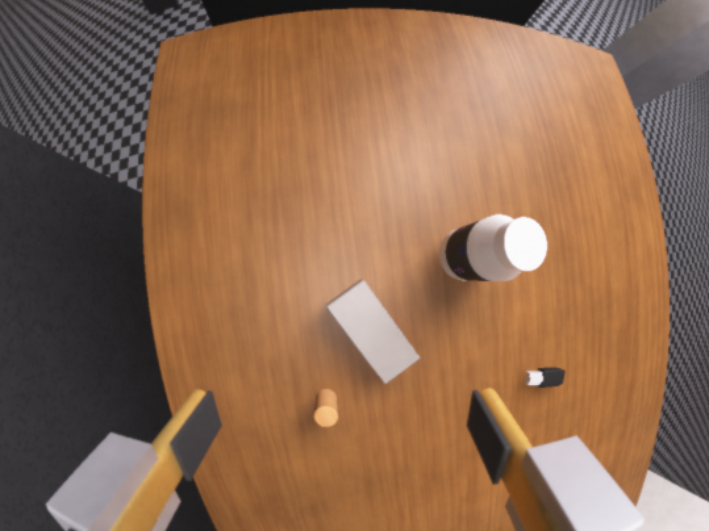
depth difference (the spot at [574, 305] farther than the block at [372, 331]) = 4.2 cm
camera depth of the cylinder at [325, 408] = 20.2 cm
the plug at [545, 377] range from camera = 24.3 cm
